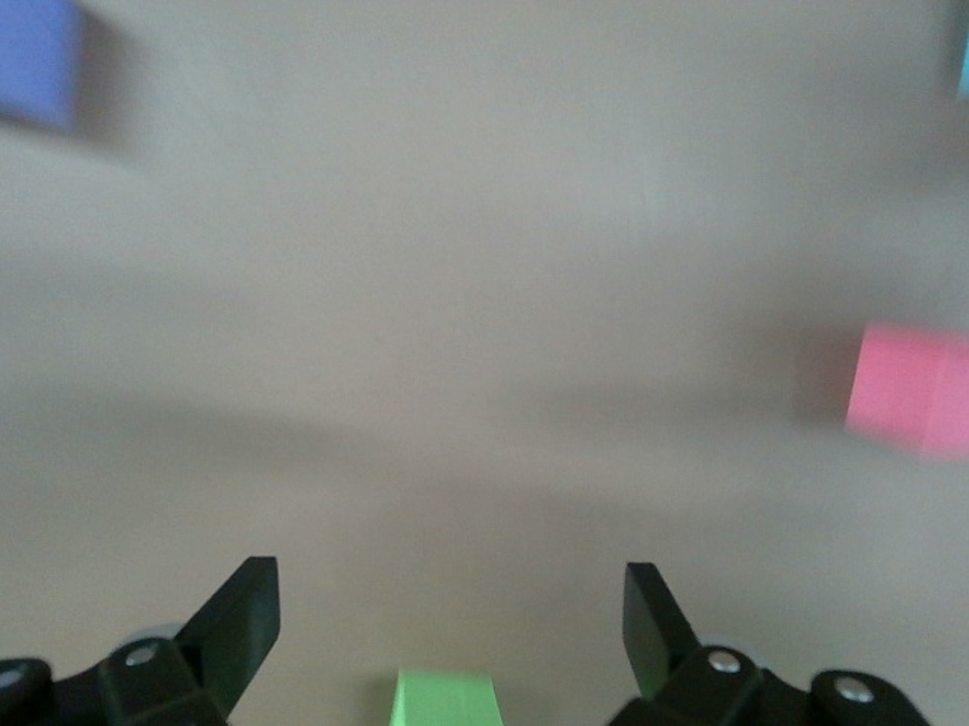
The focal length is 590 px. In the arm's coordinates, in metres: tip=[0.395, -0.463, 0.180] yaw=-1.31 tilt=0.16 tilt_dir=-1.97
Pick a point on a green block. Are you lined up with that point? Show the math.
Green block: pixel (442, 699)
Spot straight below the gripper: (430, 418)
Gap right in the picture ≈ 0.001 m
Gap up in the picture ≈ -0.182 m
Picture right, in the arm's axes = (cos(yaw), sin(yaw)) = (cos(-1.31), sin(-1.31)) = (0.258, -0.966)
Picture up, in the arm's axes = (-sin(yaw), cos(yaw)) = (0.966, 0.258)
Move = gap right × picture right + gap up × picture up = 0.001 × (0.258, -0.966) + (-0.182) × (0.966, 0.258) = (-0.176, -0.048) m
New position = tip + move = (0.395, -0.463) + (-0.176, -0.048) = (0.219, -0.511) m
Length of the move = √((-0.176)² + (-0.048)²) = 0.182 m
Lined up (within 0.02 m)? 0.182 ≥ 0.02, so no
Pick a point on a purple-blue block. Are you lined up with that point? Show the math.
Purple-blue block: pixel (38, 29)
Spot straight below the gripper: (430, 418)
Gap right in the picture ≈ -0.166 m
Gap up in the picture ≈ 0.195 m
Picture right, in the arm's axes = (cos(yaw), sin(yaw)) = (cos(-1.31), sin(-1.31)) = (0.258, -0.966)
Picture up, in the arm's axes = (-sin(yaw), cos(yaw)) = (0.966, 0.258)
Move = gap right × picture right + gap up × picture up = -0.166 × (0.258, -0.966) + 0.195 × (0.966, 0.258) = (0.146, 0.211) m
New position = tip + move = (0.395, -0.463) + (0.146, 0.211) = (0.541, -0.252) m
Length of the move = √(0.146² + 0.211²) = 0.257 m
Lined up (within 0.02 m)? 0.257 ≥ 0.02, so no
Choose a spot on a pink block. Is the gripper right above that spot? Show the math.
Pink block: pixel (910, 392)
Spot straight below the gripper: (430, 418)
Gap right in the picture ≈ 0.280 m
Gap up in the picture ≈ 0.010 m
Picture right, in the arm's axes = (cos(yaw), sin(yaw)) = (cos(-1.31), sin(-1.31)) = (0.258, -0.966)
Picture up, in the arm's axes = (-sin(yaw), cos(yaw)) = (0.966, 0.258)
Move = gap right × picture right + gap up × picture up = 0.280 × (0.258, -0.966) + 0.010 × (0.966, 0.258) = (0.082, -0.268) m
New position = tip + move = (0.395, -0.463) + (0.082, -0.268) = (0.477, -0.731) m
Length of the move = √(0.082² + (-0.268)²) = 0.280 m
Lined up (within 0.02 m)? 0.280 ≥ 0.02, so no
